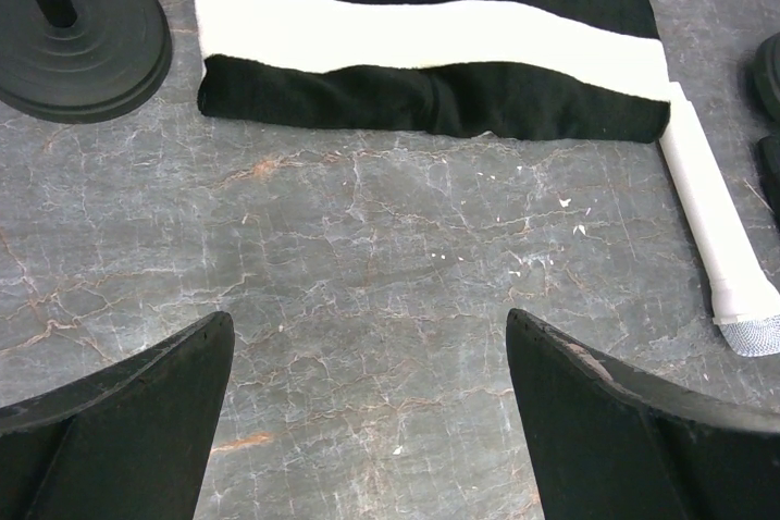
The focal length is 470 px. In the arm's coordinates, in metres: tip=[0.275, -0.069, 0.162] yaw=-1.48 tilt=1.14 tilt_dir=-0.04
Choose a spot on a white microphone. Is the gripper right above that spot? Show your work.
White microphone: pixel (748, 305)
Where the gripper would land: (302, 349)
Offset right in the image ≈ 0.333 m
Offset up in the image ≈ 0.033 m
Image right, in the arm's axes = (cos(yaw), sin(yaw)) = (cos(-1.48), sin(-1.48)) = (0.091, -0.996)
Image up, in the arm's axes = (-sin(yaw), cos(yaw)) = (0.996, 0.091)
Move = offset right × image right + offset up × image up = 0.333 × (0.091, -0.996) + 0.033 × (0.996, 0.091) = (0.063, -0.329) m
Goal = tip + move = (0.275, -0.069) + (0.063, -0.329) = (0.338, -0.398) m
Distance to move = √(0.063² + (-0.329)²) = 0.335 m
Lined up (within 0.02 m)? 0.335 ≥ 0.02, so no
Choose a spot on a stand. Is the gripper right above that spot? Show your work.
Stand: pixel (70, 59)
Where the gripper would land: (302, 349)
Offset right in the image ≈ -0.141 m
Offset up in the image ≈ 0.160 m
Image right, in the arm's axes = (cos(yaw), sin(yaw)) = (cos(-1.48), sin(-1.48)) = (0.091, -0.996)
Image up, in the arm's axes = (-sin(yaw), cos(yaw)) = (0.996, 0.091)
Move = offset right × image right + offset up × image up = -0.141 × (0.091, -0.996) + 0.160 × (0.996, 0.091) = (0.147, 0.155) m
Goal = tip + move = (0.275, -0.069) + (0.147, 0.155) = (0.422, 0.086) m
Distance to move = √(0.147² + 0.155²) = 0.214 m
Lined up (within 0.02 m)? 0.214 ≥ 0.02, so no
